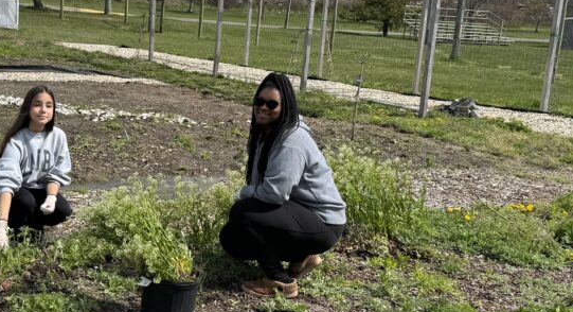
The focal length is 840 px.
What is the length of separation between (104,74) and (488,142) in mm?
7848

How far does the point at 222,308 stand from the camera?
446 centimetres

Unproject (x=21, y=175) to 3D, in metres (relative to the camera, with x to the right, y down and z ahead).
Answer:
(-1.51, 0.11, 4.65)

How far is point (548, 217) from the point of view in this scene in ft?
23.3

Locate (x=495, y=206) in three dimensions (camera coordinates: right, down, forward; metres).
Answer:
(1.73, 0.43, 7.34)

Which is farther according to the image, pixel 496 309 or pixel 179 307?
pixel 496 309

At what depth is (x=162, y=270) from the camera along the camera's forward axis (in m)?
4.01

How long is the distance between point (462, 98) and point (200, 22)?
13.5 m

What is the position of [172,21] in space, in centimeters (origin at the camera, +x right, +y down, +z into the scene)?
(-499, -585, 3633)

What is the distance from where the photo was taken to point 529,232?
20.6ft

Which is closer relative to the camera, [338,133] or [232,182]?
[232,182]

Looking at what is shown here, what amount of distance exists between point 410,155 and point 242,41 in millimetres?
19992

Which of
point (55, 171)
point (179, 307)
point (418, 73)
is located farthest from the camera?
point (418, 73)

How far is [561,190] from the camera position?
328 inches

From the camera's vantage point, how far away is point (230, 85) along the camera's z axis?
1505 cm

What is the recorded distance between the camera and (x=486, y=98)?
16234mm

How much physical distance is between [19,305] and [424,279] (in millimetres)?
2357

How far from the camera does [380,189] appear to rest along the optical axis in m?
5.58

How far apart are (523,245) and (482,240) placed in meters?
0.27

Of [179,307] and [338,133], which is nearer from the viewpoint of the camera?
[179,307]

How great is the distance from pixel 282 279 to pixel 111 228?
99 cm

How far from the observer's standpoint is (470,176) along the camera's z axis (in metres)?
8.64

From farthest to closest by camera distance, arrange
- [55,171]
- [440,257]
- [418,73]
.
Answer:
1. [418,73]
2. [440,257]
3. [55,171]
